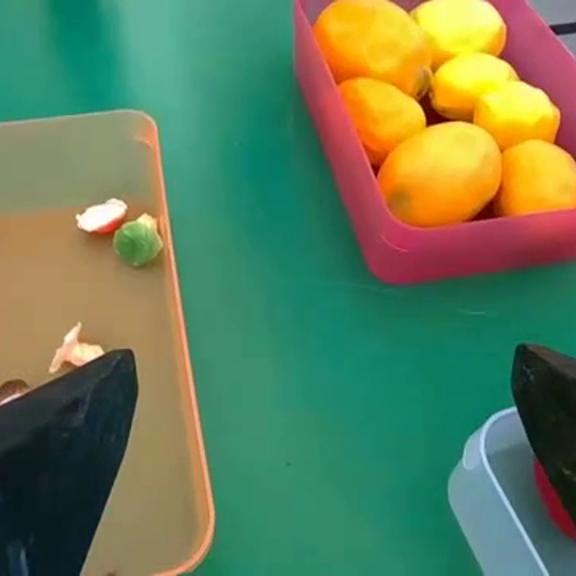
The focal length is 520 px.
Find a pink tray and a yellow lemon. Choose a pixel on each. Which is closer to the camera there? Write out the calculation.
Pink tray: at (412, 255), depth ≈ 30.2 cm
Yellow lemon: at (514, 112), depth ≈ 35.9 cm
Compare the depths: 30.2 < 35.9
Closer to the camera: pink tray
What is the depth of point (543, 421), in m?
0.095
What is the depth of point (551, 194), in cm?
31.7
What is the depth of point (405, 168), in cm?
31.4
